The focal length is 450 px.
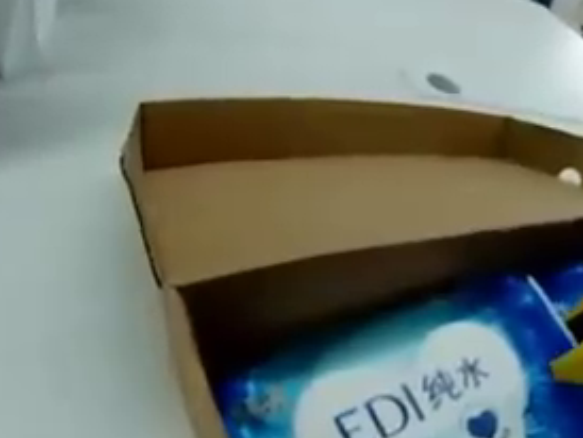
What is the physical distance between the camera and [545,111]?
1.638 feet

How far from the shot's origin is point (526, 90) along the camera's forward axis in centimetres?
52.7

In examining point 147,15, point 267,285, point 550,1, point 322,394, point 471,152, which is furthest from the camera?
point 550,1

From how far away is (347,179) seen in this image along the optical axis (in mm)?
249

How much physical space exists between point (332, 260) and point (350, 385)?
5.6 cm

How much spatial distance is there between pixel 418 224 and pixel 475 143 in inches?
8.18

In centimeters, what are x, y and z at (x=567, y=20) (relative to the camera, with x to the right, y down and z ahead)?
(227.8, -192.9, 326.1)

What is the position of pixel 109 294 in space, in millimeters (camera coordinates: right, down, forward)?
(-100, 35, 226)

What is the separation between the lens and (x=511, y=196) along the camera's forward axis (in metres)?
0.234

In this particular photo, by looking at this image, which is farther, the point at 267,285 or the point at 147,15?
the point at 147,15

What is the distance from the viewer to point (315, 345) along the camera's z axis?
0.597 ft

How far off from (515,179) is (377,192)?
11.9 cm

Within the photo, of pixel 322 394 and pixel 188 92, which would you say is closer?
pixel 322 394

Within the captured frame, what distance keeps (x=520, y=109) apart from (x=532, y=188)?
0.883 ft

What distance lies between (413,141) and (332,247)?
20.1 centimetres

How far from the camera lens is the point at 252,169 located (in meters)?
0.263

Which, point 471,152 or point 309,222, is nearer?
point 309,222

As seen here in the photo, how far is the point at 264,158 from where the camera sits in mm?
290

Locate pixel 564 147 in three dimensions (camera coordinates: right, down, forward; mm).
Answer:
(209, -62, 305)

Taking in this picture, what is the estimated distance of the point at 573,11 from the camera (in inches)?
126.39

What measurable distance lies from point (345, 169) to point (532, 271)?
0.416 ft

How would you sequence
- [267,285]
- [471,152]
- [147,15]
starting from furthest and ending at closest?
1. [147,15]
2. [471,152]
3. [267,285]

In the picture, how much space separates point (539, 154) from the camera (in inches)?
12.80
